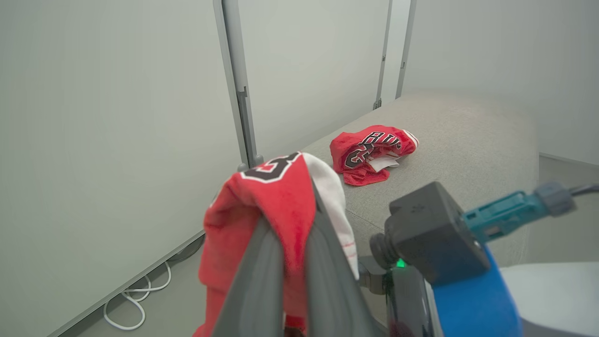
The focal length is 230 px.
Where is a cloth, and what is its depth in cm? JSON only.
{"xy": [362, 148], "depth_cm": 46.4}
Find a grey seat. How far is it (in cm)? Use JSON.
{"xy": [475, 155], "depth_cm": 55.5}
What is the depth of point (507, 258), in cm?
33.7
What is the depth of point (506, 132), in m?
0.679
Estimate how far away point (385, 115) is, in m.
0.820
